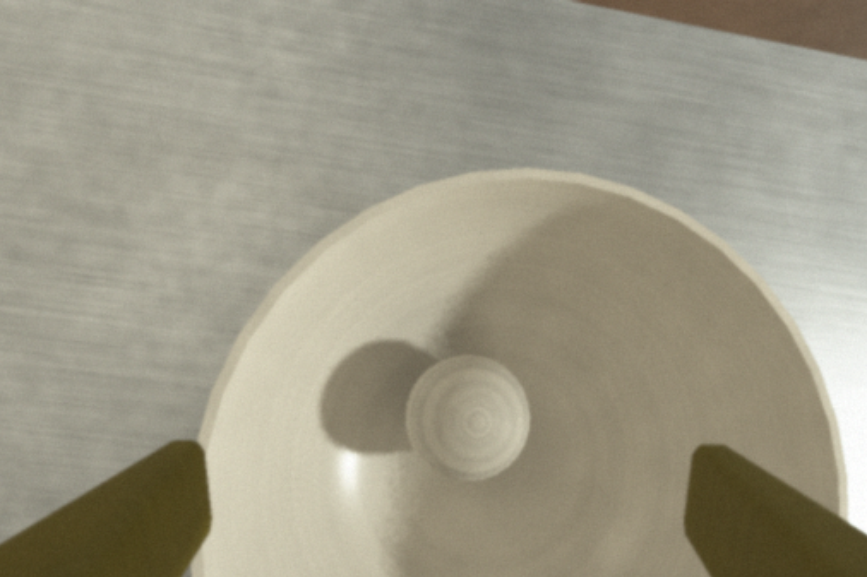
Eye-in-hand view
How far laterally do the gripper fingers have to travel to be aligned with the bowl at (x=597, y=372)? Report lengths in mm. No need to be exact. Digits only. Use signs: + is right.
57
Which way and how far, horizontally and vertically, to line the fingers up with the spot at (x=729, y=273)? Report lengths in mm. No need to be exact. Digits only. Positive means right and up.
[84, 18]
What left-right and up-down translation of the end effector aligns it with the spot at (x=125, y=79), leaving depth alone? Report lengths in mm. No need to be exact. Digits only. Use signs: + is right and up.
[-126, 81]
